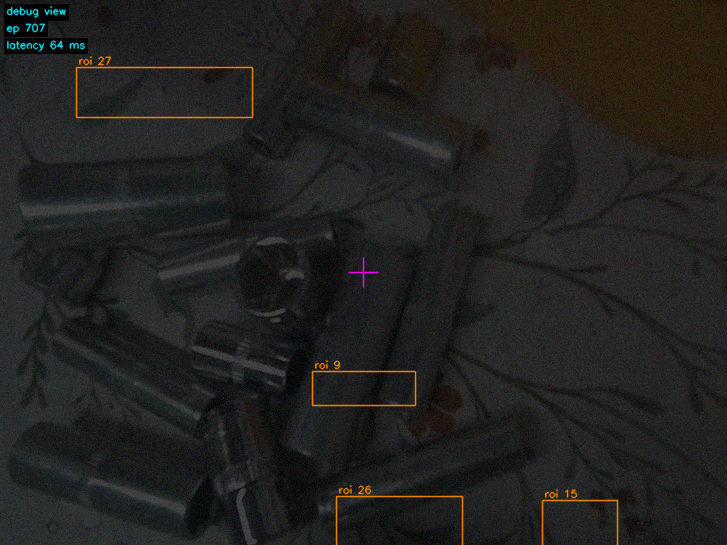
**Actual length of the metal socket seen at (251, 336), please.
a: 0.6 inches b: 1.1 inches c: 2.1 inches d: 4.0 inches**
b

